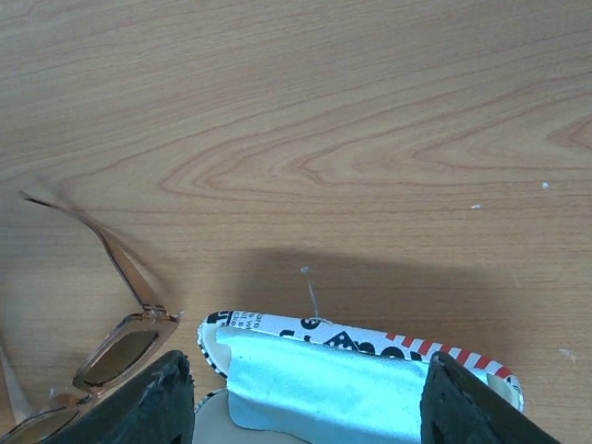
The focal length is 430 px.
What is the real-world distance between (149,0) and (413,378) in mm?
312

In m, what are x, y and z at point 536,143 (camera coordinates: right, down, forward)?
(0.128, -0.042, 0.226)

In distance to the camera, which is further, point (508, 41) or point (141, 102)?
point (141, 102)

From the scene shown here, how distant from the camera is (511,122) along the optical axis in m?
0.23

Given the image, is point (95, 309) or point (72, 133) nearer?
point (95, 309)

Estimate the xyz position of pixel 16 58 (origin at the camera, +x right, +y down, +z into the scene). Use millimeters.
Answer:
(-230, -135, 352)

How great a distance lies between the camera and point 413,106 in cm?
24.8

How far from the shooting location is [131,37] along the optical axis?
318 millimetres

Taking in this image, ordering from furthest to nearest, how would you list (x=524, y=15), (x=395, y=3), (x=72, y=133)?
(x=72, y=133) → (x=395, y=3) → (x=524, y=15)

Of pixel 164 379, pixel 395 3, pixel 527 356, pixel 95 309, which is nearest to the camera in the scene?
pixel 164 379

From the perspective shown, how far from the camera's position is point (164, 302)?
28.2 centimetres

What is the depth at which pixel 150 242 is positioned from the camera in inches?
11.44

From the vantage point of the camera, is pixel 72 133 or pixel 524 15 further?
pixel 72 133

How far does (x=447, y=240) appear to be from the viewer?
233 mm

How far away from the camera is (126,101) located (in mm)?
312

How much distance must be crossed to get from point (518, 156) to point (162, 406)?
8.60 inches

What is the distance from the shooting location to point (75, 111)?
12.81 inches

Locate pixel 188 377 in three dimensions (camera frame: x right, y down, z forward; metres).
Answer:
(-0.024, 0.035, 0.096)

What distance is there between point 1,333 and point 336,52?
0.32 m

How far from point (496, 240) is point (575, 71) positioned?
9.9 centimetres

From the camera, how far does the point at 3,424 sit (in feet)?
1.02

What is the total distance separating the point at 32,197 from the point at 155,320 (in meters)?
0.15

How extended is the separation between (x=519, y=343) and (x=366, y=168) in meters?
0.12
